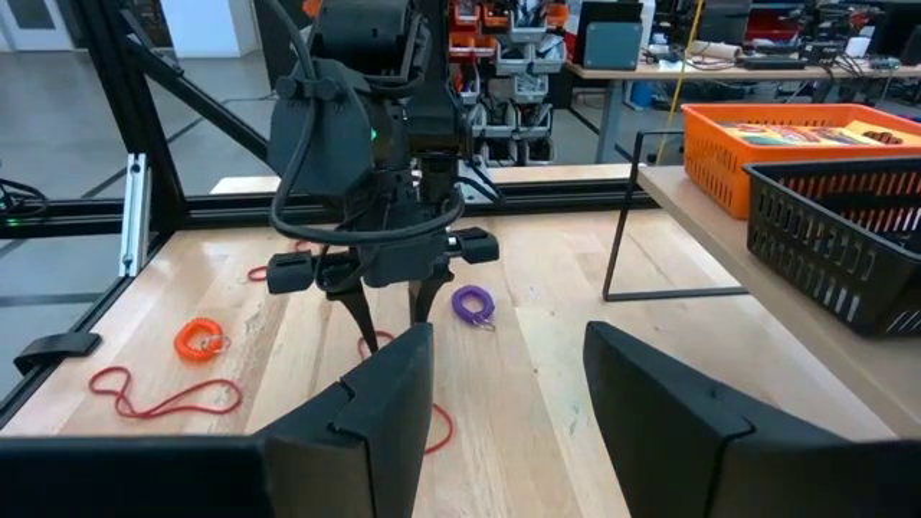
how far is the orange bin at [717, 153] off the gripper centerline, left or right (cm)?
Laterally, the orange bin at [717, 153] lies away from the gripper tips by 17.2cm to the right.

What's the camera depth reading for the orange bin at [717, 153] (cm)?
The scene depth at the orange bin at [717, 153] is 33.4cm.

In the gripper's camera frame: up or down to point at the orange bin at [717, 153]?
The gripper, to aim squarely at the orange bin at [717, 153], must move in the image up.

